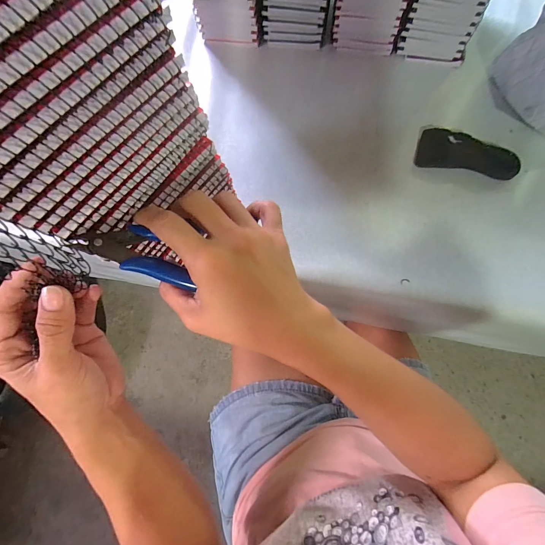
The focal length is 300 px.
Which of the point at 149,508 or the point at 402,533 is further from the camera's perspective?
the point at 149,508

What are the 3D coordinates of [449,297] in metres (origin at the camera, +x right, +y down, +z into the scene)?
(0.205, 0.028, 0.341)

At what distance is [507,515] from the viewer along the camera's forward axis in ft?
0.607

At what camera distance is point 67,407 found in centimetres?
19.7

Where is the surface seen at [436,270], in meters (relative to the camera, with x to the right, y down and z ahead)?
(0.192, -0.002, 0.345)

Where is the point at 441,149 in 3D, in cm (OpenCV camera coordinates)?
(21.9, -15.9, 38.2)

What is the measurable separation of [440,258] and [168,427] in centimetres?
106.4

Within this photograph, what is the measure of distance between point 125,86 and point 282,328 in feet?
0.524

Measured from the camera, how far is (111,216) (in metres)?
0.203

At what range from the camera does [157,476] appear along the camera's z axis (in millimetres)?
255

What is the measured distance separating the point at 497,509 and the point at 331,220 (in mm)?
292

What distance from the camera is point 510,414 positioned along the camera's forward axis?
1.018 m

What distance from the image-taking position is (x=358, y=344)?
21.3cm

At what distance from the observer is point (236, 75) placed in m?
0.434

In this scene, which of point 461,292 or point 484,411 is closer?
point 461,292

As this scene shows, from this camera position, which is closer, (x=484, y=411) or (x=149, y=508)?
(x=149, y=508)

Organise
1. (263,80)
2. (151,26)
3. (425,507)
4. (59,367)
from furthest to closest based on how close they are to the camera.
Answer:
(263,80), (425,507), (59,367), (151,26)

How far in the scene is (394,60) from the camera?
43.4 centimetres

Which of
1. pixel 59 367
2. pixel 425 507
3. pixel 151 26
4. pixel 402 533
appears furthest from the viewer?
pixel 425 507

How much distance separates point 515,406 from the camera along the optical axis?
3.372 feet

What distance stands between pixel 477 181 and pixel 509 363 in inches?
39.65

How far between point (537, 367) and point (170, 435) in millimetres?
1317

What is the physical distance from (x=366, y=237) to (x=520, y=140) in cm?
25.2
